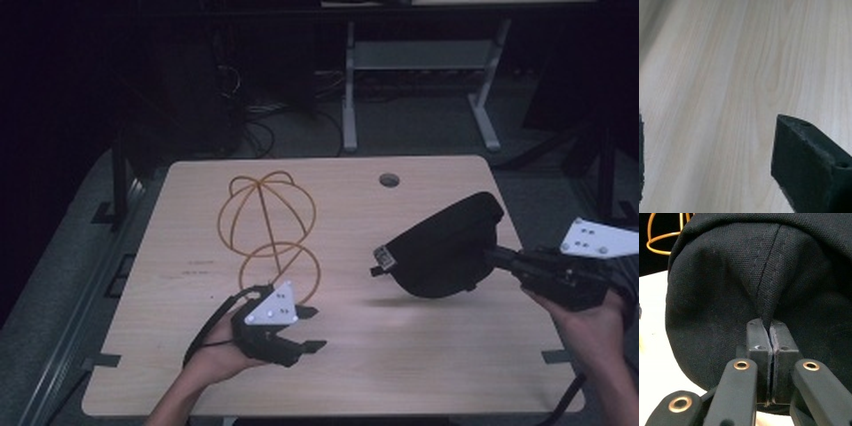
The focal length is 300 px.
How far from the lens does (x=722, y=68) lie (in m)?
0.260

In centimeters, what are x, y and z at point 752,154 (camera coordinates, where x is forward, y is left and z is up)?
(21.6, -0.4, -3.4)

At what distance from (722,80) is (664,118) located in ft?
0.195

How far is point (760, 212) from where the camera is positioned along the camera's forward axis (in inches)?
7.64

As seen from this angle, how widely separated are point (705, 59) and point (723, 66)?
18 millimetres

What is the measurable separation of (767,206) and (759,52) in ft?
0.448

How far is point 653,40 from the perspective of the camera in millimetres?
271

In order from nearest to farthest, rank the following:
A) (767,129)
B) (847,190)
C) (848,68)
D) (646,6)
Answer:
(847,190)
(767,129)
(848,68)
(646,6)

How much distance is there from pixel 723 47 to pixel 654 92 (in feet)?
0.254

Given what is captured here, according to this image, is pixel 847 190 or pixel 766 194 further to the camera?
pixel 766 194

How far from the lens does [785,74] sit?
0.263 m

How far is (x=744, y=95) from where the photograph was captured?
24.6cm

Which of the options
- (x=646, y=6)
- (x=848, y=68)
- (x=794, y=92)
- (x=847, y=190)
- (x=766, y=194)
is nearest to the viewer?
(x=847, y=190)

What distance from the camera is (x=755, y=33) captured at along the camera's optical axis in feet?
0.944

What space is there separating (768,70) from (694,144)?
0.306 ft

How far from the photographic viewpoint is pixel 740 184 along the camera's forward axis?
0.664ft

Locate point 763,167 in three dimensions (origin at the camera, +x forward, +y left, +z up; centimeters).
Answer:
(21.2, -1.2, -4.2)

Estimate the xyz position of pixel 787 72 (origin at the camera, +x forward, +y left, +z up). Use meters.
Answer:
(0.264, -0.034, 0.029)

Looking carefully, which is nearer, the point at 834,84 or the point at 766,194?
the point at 766,194

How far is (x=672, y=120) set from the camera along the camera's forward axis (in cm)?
22.5

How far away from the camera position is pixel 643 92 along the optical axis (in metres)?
0.237

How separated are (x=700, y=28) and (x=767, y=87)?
0.298 ft

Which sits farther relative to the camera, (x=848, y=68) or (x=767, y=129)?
(x=848, y=68)
